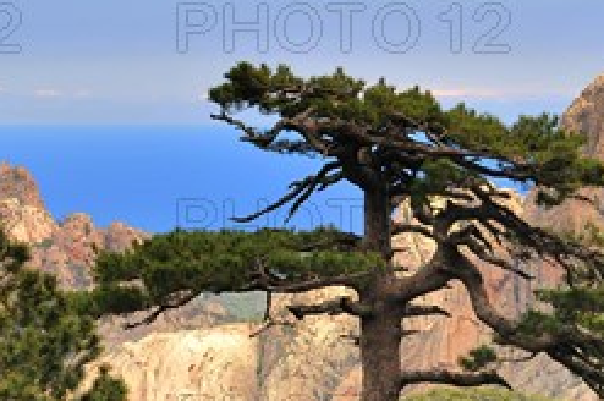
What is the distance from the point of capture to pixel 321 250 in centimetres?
2319

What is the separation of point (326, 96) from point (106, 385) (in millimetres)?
6860

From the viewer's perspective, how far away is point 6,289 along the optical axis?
24324mm

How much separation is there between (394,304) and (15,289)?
6861 millimetres

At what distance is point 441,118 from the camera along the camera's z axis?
21.9 meters

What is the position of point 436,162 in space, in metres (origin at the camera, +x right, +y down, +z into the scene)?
(2.27, -0.63, 22.02)

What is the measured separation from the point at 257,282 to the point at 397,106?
12.4 feet

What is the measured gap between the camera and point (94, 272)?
22.0 meters

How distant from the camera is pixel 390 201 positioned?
24205mm

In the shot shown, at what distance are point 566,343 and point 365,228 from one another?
440 cm

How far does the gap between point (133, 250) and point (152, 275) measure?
70 cm

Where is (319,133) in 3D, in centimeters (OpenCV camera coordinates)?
(30, -118, 2304)

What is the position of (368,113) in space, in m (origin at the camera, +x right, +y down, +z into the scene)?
(1.11, -1.46, 21.96)

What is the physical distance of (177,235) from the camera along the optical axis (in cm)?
2209

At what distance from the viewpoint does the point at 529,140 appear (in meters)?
21.4

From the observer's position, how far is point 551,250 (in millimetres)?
23011

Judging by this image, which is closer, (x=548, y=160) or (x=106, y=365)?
(x=548, y=160)

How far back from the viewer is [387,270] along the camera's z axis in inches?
924

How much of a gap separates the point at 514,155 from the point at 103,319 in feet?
26.1
